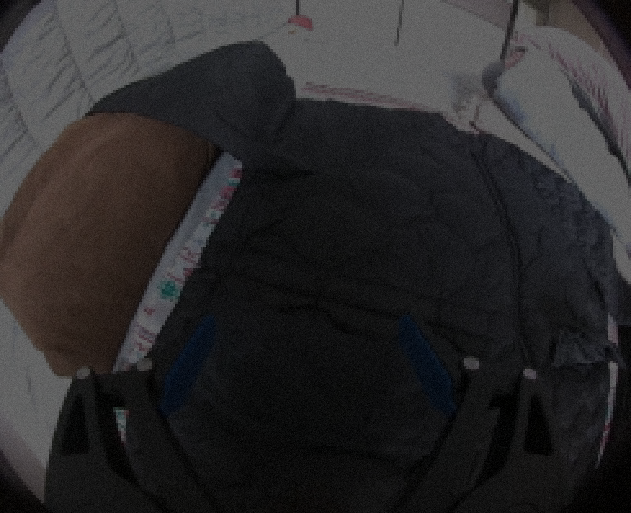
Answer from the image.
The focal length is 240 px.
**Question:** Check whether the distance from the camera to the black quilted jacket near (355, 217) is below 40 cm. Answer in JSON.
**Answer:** {"value": true}

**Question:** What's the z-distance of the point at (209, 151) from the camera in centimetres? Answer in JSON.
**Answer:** {"value_cm": 23.2}

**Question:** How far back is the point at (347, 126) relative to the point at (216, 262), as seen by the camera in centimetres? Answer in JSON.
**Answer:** {"value_cm": 10.2}

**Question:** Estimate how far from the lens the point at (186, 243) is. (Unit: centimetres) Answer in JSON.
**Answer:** {"value_cm": 19.8}

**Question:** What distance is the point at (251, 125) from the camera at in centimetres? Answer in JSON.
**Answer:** {"value_cm": 20.4}

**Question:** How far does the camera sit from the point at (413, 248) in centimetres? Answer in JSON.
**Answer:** {"value_cm": 17.8}

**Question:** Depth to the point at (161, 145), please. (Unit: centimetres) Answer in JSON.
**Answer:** {"value_cm": 18.1}

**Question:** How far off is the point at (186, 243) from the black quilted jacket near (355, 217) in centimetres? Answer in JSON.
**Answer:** {"value_cm": 14.8}

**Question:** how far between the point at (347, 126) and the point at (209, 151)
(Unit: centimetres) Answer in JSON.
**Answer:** {"value_cm": 17.0}

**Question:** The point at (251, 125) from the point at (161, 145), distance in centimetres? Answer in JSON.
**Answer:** {"value_cm": 8.9}

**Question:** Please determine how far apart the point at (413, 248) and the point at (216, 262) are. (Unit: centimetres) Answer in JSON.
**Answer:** {"value_cm": 15.2}

